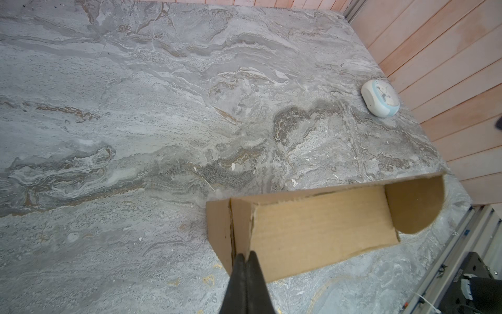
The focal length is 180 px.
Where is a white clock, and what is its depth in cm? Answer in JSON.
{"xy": [379, 93], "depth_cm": 46.3}
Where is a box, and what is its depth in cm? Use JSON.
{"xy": [306, 229], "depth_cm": 12.8}
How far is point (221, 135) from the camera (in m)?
0.311
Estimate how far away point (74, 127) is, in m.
0.244
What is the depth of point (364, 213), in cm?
14.8
